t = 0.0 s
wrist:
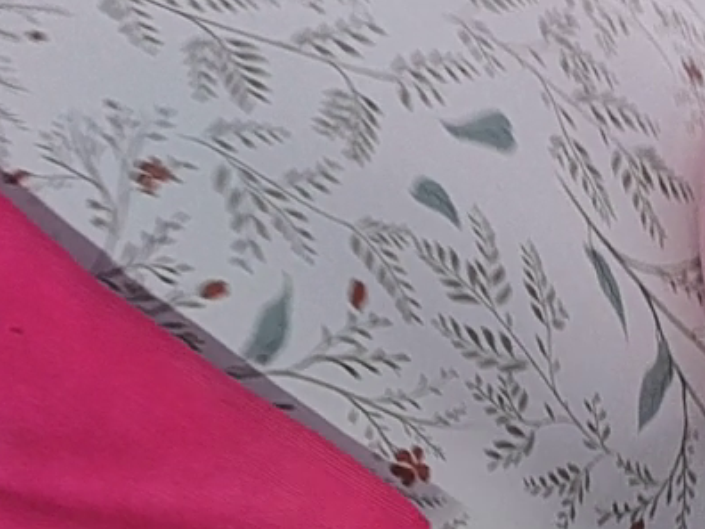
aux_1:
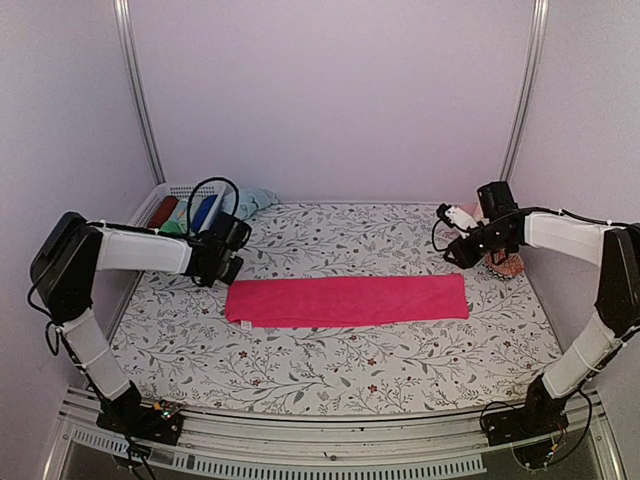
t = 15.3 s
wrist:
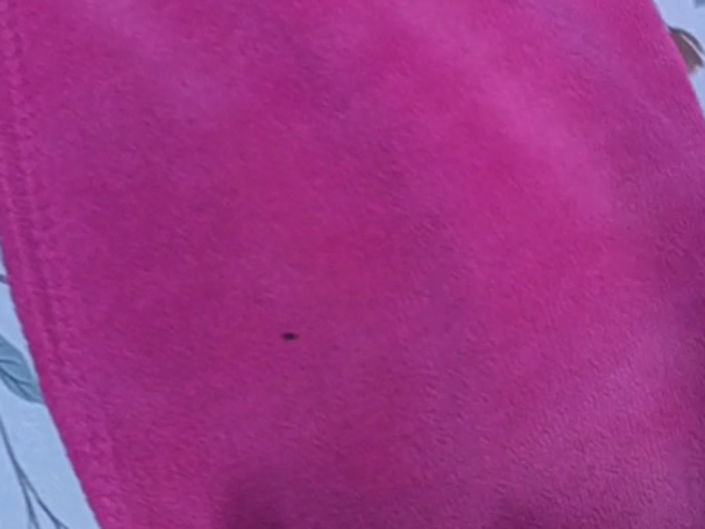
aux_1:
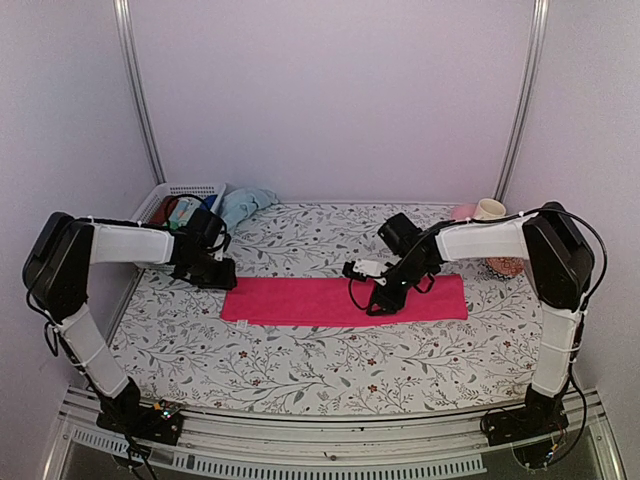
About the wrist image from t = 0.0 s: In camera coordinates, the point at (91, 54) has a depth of 8.4 in.
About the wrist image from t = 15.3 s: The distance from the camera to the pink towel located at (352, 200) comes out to 4.5 in.
